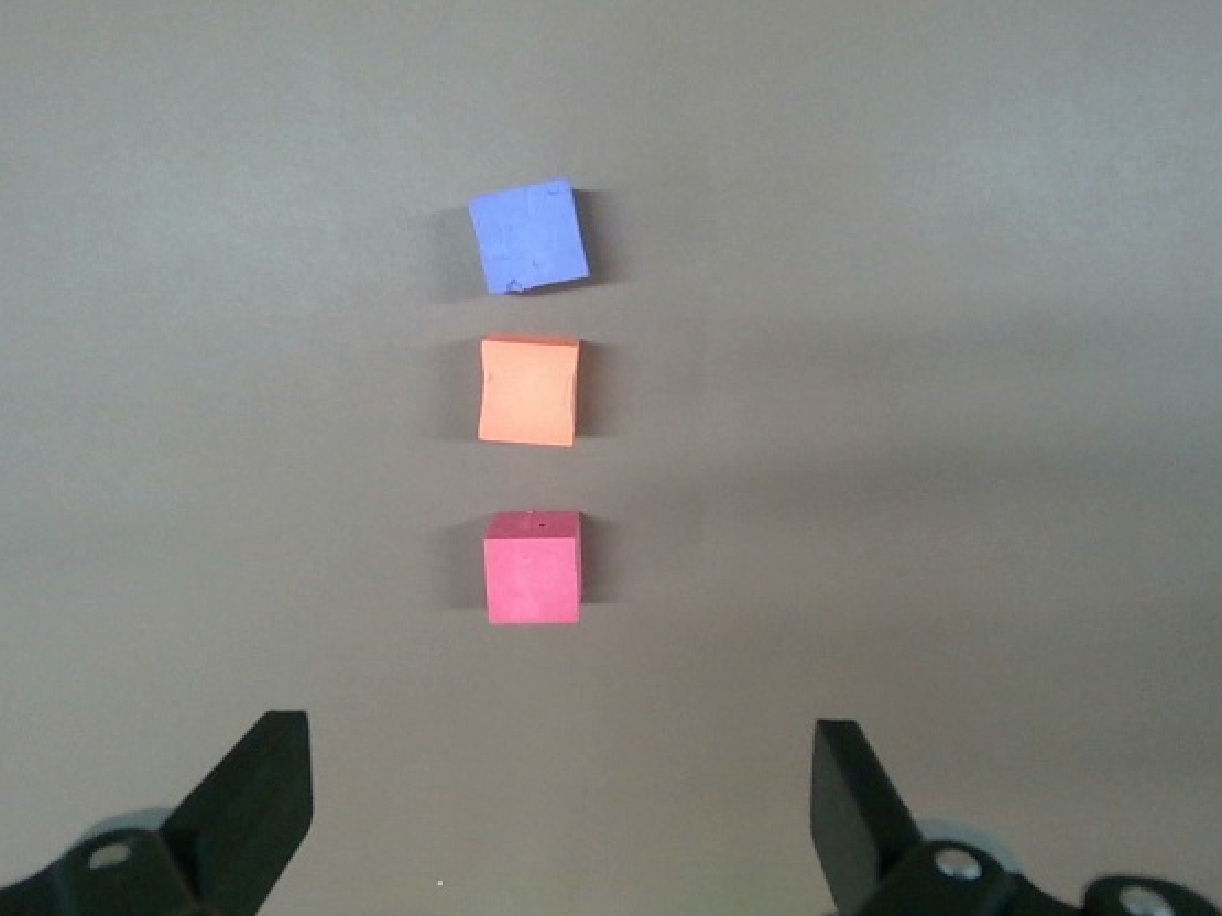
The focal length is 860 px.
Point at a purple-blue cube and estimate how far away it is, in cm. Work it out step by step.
Pixel: (531, 236)
Opposite edges: (478, 249), (580, 228)
Span in the image = sqrt((580 - 478)^2 + (249 - 228)^2) = 104 px
Physical span: about 6.3 cm
Distance = focal length * physical span / span in the image = 860 * 6.3 / 104 = 52.1 cm
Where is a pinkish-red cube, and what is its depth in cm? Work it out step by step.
Pixel: (533, 569)
Opposite edges: (532, 511), (532, 624)
Span in the image = 624 - 511 = 113 px
Physical span: about 7.7 cm
Distance = focal length * physical span / span in the image = 860 * 7.7 / 113 = 58.6 cm
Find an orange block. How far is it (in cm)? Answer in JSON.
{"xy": [531, 390], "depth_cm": 54.4}
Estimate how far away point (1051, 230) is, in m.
0.573
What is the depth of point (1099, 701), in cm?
64.1
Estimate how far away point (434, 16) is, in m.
0.544
